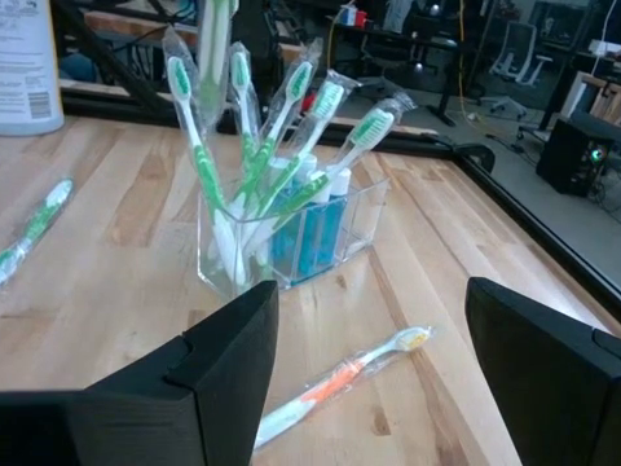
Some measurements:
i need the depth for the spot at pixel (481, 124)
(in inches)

about 182.3 inches

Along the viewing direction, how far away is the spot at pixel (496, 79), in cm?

about 508.4 centimeters

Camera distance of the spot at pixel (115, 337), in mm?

about 297 millimeters

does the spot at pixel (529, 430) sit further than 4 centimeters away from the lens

yes

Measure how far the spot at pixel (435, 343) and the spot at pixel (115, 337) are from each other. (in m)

about 0.237 meters

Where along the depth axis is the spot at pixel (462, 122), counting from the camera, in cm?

about 453.9 centimeters

